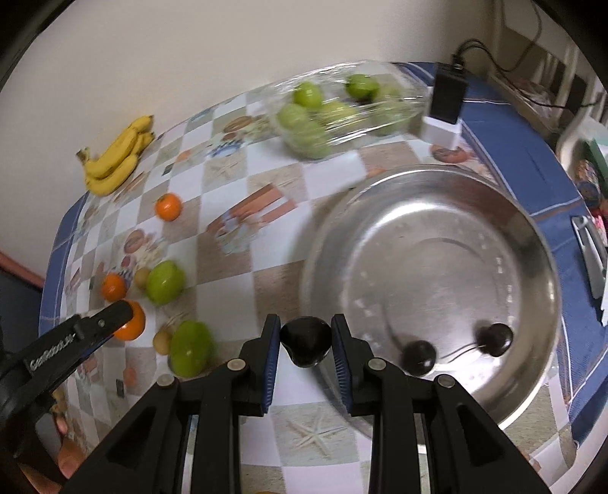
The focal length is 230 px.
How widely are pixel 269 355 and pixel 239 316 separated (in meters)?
0.123

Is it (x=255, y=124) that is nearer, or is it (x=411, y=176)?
(x=411, y=176)

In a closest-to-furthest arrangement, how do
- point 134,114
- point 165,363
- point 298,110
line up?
1. point 165,363
2. point 298,110
3. point 134,114

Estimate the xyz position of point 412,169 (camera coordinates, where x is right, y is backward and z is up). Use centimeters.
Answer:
(9.7, -17.7, 8.0)

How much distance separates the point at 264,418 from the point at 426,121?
0.342 meters

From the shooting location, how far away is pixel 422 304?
0.168 m

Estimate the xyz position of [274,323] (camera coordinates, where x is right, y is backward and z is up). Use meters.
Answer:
(-0.014, -0.111, -0.030)

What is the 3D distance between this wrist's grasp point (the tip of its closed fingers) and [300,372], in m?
0.067

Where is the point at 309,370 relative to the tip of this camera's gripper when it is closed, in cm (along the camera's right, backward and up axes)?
(0.4, -4.1, -5.0)

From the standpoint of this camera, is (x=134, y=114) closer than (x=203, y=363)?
No

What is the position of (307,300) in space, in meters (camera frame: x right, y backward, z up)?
(0.003, -0.160, -0.027)

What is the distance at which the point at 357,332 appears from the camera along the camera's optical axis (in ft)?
0.563

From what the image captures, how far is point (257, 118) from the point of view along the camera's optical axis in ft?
1.008

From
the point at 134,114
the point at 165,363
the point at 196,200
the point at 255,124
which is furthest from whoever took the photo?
the point at 134,114

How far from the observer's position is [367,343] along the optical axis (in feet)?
0.307

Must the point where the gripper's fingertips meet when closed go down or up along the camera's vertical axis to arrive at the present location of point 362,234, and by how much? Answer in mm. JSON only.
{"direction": "up", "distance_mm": 60}

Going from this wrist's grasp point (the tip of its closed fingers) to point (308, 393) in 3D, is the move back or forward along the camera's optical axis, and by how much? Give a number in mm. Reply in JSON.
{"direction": "forward", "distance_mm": 34}

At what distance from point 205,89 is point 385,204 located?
0.416 metres

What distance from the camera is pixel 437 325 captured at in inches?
6.26

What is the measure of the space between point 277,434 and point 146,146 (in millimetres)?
566

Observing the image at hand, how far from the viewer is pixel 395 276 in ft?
0.596

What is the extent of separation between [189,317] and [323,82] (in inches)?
13.06

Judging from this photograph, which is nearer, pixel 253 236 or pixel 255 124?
pixel 253 236

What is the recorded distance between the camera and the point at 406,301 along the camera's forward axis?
17.2 centimetres

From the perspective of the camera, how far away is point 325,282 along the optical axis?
17.5cm

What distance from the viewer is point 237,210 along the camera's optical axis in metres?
0.245

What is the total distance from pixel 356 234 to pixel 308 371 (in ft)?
0.392
